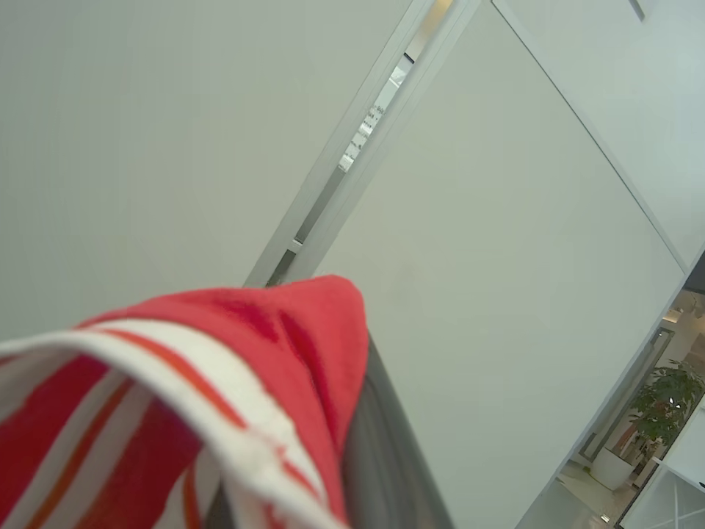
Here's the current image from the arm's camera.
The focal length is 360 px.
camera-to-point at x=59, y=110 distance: 36.6 cm
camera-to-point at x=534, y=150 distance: 68.8 cm
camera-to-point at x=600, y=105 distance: 70.3 cm
